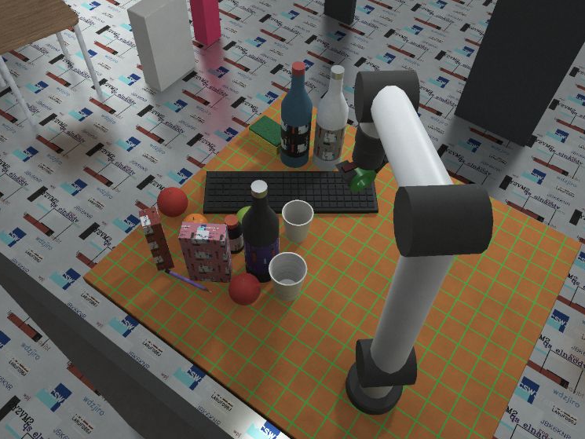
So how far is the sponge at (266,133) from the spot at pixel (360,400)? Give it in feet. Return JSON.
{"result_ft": 2.4}

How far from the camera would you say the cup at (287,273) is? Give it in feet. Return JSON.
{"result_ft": 3.8}

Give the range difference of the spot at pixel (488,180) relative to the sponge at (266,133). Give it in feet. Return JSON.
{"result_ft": 3.9}

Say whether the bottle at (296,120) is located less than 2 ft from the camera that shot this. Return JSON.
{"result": false}

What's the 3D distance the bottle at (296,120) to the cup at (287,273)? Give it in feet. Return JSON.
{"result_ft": 1.2}

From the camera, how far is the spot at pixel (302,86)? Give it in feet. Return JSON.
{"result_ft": 3.9}

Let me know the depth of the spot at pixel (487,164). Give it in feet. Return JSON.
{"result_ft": 8.6}

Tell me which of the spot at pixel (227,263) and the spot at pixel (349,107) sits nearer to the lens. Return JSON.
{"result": "spot at pixel (227,263)"}

